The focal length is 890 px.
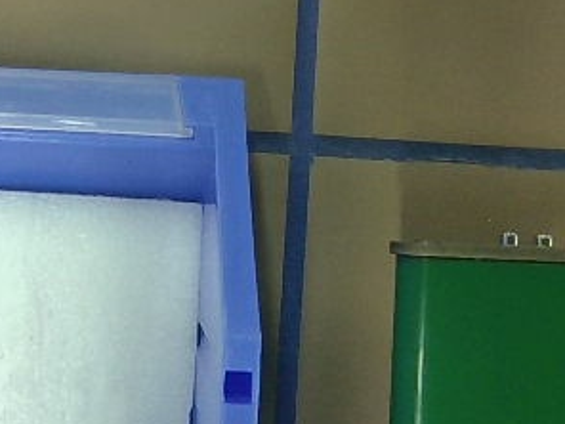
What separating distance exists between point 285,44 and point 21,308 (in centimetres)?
17.0

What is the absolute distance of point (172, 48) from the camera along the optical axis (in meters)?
0.408

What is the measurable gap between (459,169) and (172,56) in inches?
5.68

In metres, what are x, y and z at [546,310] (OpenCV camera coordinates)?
(0.103, 0.038, 0.363)

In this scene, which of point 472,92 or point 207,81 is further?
point 472,92

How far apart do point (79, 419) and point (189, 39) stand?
179 millimetres

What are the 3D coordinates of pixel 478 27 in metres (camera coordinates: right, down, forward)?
(0.091, -0.087, 0.428)

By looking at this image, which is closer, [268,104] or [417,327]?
[417,327]

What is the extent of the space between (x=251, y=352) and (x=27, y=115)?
0.133 m

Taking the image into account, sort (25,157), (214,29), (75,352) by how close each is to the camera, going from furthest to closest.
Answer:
1. (214,29)
2. (75,352)
3. (25,157)

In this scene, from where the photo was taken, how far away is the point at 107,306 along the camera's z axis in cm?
37.4

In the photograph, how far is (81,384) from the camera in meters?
0.372

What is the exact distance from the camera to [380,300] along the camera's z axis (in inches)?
16.66

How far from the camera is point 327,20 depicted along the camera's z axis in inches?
16.45

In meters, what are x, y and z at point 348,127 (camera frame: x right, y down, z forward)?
(0.030, -0.040, 0.420)

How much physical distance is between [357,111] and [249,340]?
0.173m

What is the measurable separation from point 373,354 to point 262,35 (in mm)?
158

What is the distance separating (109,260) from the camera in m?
0.374

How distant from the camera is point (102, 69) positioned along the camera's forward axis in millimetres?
404

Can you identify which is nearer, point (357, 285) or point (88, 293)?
point (88, 293)

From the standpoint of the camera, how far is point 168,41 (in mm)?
408

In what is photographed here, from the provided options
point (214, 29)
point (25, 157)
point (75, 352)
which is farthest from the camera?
point (214, 29)

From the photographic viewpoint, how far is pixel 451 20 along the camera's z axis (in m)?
0.426
